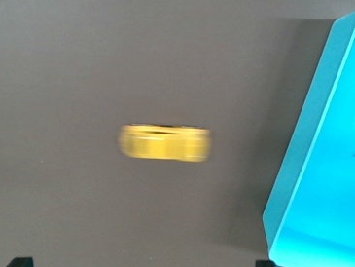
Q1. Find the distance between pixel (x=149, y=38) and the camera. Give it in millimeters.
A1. 502

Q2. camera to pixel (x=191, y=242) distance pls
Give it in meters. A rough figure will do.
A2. 0.57

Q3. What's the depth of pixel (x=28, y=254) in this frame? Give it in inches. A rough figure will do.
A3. 23

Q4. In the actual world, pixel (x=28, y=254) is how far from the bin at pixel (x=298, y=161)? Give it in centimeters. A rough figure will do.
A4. 42

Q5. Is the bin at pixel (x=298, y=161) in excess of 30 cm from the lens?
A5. yes

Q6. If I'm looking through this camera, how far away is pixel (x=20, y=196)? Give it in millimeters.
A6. 556

